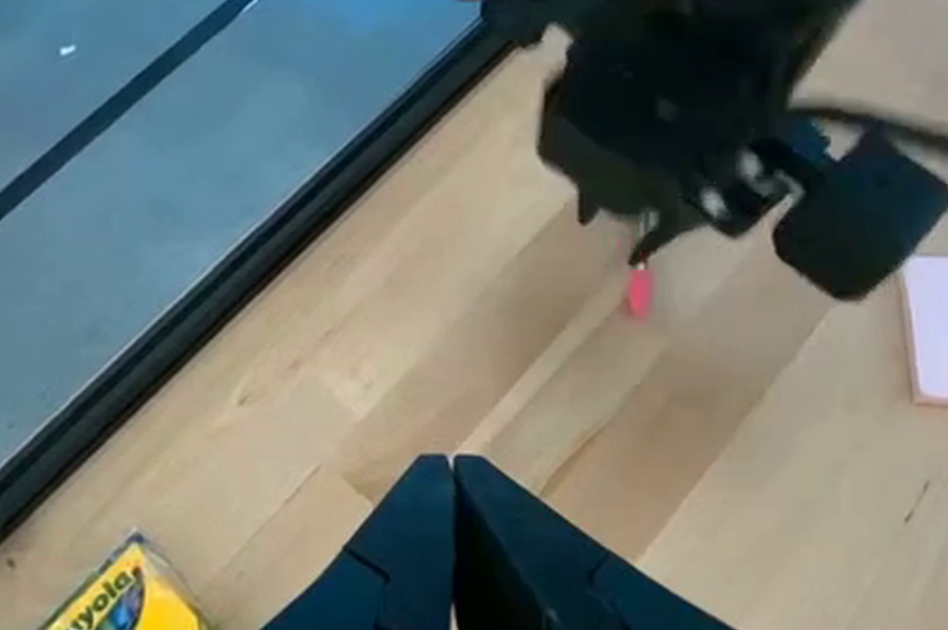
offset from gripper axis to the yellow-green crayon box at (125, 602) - left: 12 centimetres and down: 16 centimetres
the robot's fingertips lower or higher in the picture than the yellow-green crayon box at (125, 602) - higher
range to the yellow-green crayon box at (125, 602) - 33 centimetres
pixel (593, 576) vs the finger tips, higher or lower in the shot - lower
